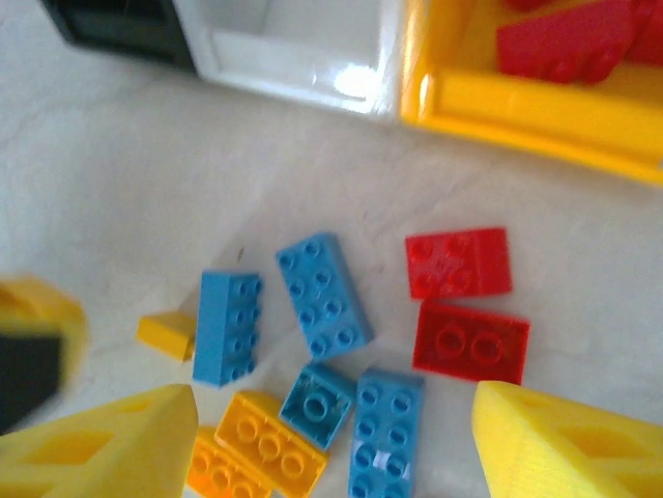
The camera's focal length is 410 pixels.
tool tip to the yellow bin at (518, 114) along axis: 4in.
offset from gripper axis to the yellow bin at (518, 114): Right: 3in, up: 2in.
